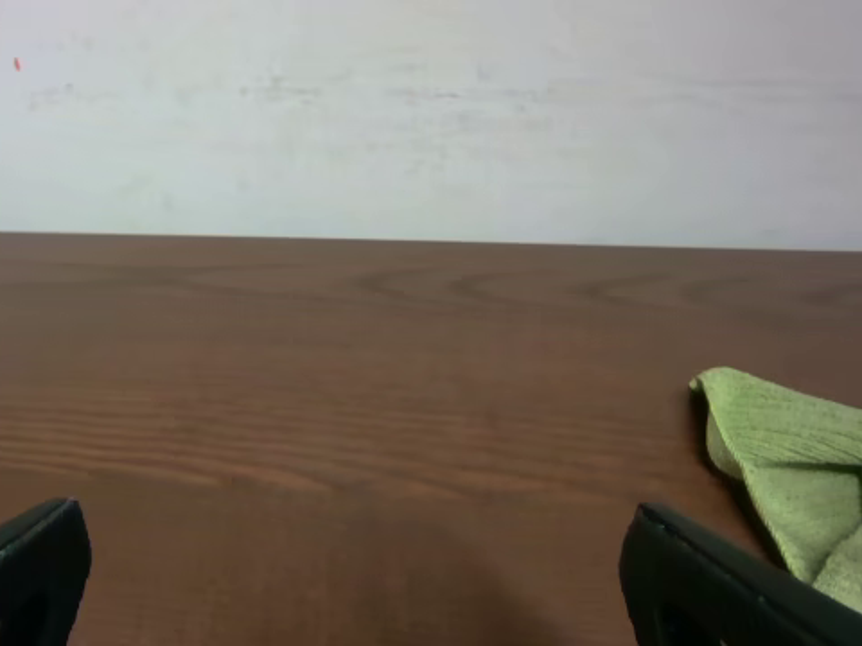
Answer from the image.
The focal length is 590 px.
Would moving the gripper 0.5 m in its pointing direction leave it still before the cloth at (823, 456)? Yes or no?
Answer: No.
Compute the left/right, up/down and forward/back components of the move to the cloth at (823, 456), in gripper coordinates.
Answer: The gripper should go 275 mm right, 145 mm down and 198 mm forward.
